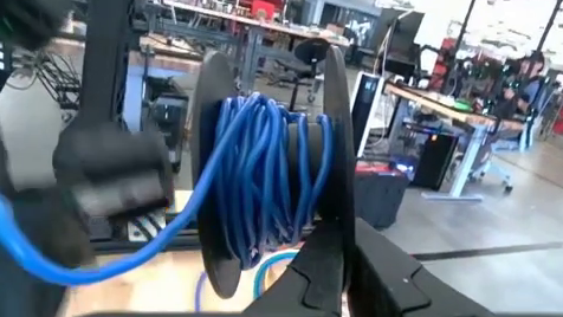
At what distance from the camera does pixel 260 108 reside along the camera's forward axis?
0.114 meters

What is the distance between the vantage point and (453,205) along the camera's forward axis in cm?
296.7

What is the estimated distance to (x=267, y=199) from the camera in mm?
108

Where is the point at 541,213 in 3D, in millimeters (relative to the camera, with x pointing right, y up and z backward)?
(2267, -479, -3119)

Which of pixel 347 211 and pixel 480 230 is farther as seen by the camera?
pixel 480 230

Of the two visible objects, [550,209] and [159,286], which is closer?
[159,286]

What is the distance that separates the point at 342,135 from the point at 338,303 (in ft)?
0.162

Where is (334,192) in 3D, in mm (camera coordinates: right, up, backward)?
(15, -10, -107)

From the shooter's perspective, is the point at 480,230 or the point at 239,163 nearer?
the point at 239,163

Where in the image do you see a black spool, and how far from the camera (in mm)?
[338,138], 103 mm

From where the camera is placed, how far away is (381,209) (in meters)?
2.309

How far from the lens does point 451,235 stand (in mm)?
2461

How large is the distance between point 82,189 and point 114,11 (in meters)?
0.333

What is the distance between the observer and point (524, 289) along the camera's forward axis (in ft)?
6.625

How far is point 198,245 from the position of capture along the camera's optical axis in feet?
1.798

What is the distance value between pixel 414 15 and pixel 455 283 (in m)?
2.645

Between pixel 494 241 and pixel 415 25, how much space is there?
2164mm

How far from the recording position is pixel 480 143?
9.638 ft
